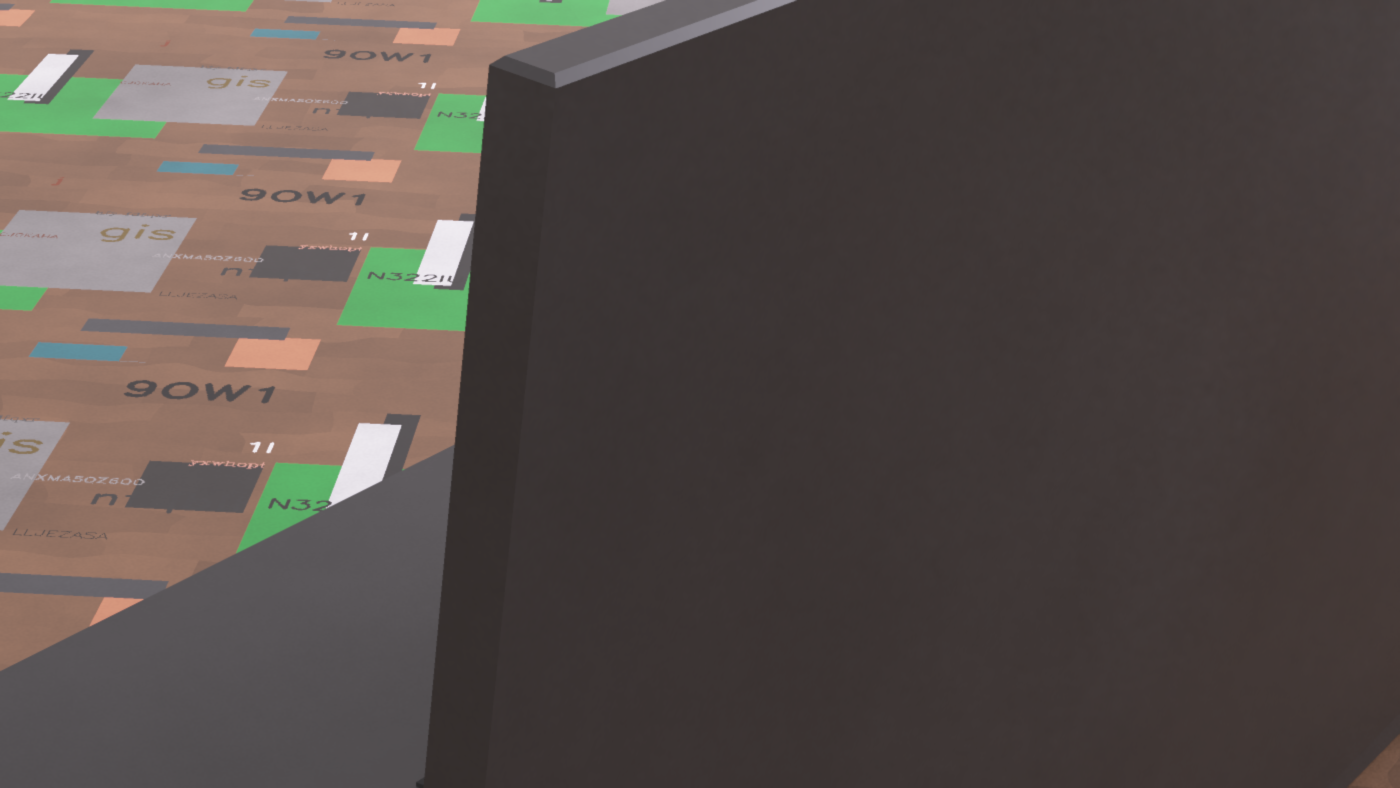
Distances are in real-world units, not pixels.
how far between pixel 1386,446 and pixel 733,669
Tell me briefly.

Close to 0.240 m.

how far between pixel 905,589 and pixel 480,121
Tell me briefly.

Close to 0.665 m.

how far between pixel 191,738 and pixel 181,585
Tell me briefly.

Close to 0.071 m.

